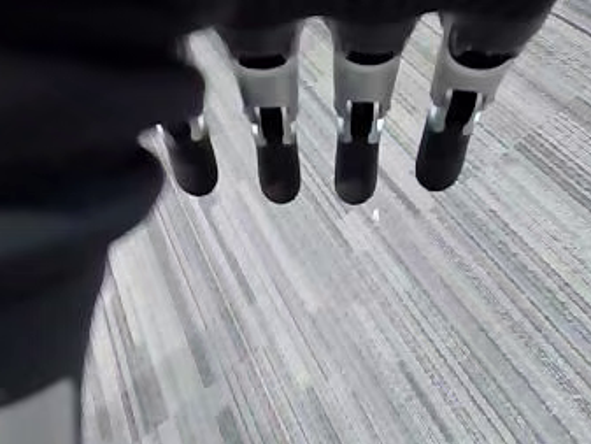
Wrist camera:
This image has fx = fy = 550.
distance from camera to the spot at pixel <528, 311>? Use inches. No need to be exact.

Roughly 21 inches.

Let me know the depth of the spot at pixel <551, 329>. Use inches. No need to be exact.

Roughly 20 inches.

Is the spot at pixel <174, 55> nearer to the camera than the spot at pixel <467, 437>, or the other way round?

The spot at pixel <174, 55>.

Is the camera more than 3 inches away from the spot at pixel <169, 136>? True or false?

True.

